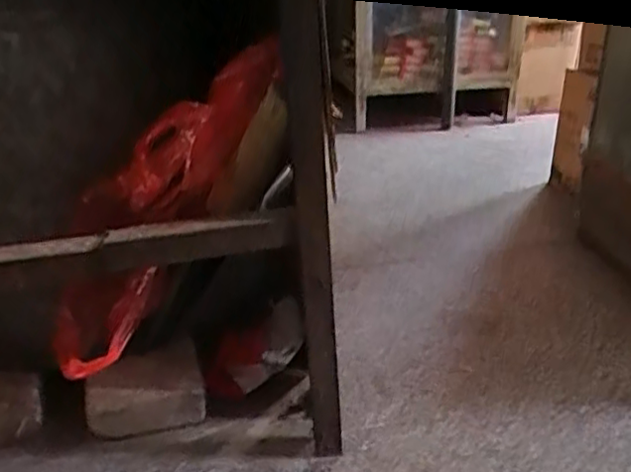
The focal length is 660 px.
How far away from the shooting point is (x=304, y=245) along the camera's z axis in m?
0.60

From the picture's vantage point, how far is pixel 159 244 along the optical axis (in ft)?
1.87

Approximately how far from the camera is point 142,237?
56.7 cm

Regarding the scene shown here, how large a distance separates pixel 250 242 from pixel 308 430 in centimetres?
24.1

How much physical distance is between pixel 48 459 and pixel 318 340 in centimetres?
30.2

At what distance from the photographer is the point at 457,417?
2.306ft

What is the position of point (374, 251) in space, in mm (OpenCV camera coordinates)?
(103, 27, 1150)

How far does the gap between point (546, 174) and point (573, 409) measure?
117.6 cm

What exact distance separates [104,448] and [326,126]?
1.306ft

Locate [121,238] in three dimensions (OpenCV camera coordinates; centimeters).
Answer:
(-16.6, 0.2, 56.7)

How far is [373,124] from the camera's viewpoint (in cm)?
231.2

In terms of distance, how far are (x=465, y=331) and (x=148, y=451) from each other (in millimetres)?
431

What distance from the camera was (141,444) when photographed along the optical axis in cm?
67.9

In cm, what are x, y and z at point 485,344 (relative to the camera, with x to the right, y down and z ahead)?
(21.2, 13.5, 82.2)

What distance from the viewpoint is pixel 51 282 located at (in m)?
0.57

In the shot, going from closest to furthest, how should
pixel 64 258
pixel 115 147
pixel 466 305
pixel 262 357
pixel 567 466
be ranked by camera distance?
pixel 64 258 → pixel 567 466 → pixel 115 147 → pixel 262 357 → pixel 466 305

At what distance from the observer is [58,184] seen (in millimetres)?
681

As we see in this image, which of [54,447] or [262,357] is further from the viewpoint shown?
[262,357]

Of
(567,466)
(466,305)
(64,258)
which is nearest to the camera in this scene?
(64,258)

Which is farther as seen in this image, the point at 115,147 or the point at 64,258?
the point at 115,147

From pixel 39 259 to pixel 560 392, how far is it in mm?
567

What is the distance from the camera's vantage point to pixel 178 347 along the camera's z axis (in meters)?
0.77
